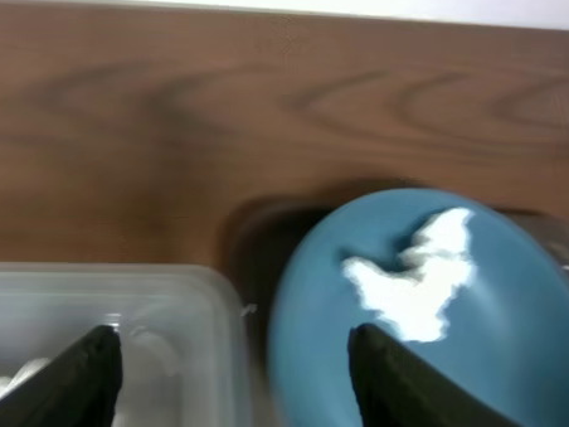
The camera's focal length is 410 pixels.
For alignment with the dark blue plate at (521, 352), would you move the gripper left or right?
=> Right
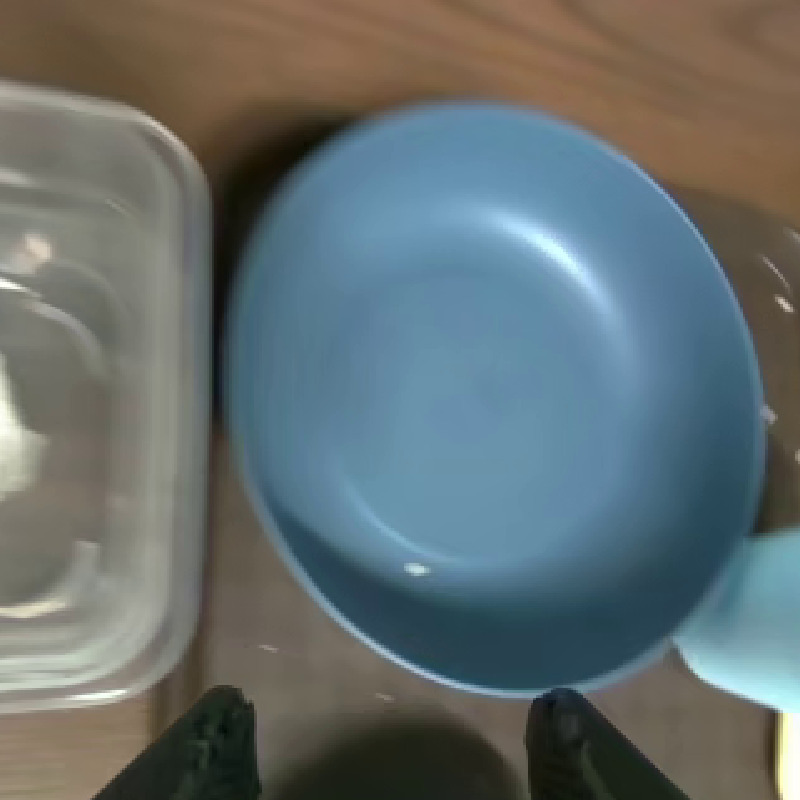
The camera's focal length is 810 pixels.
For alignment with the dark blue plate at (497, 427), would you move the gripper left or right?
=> Right
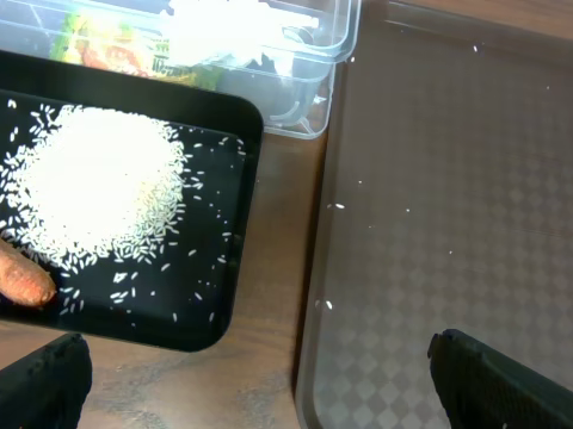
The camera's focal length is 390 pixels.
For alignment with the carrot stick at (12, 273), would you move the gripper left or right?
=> Left
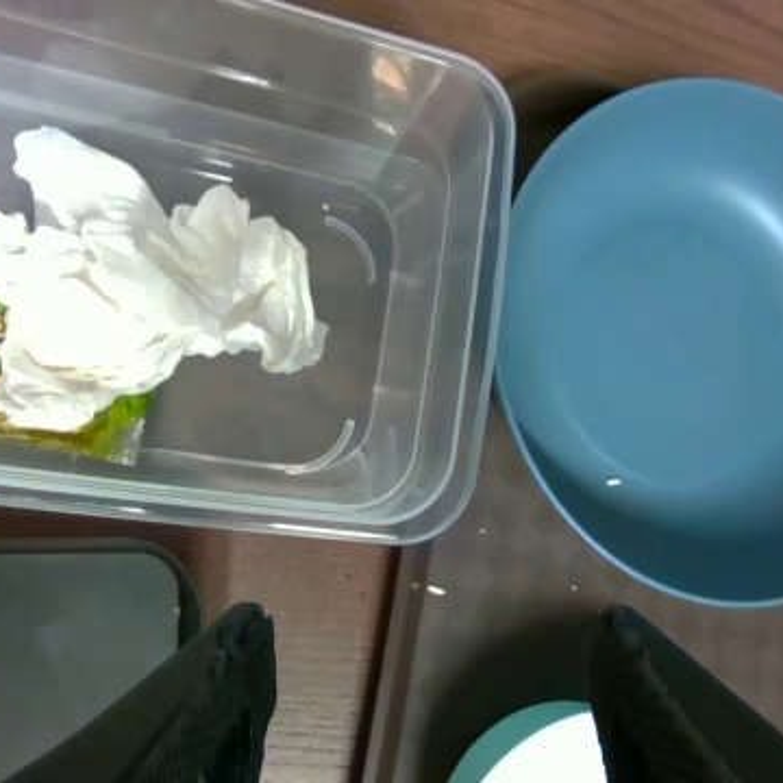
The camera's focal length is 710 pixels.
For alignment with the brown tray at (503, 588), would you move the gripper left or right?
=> Right
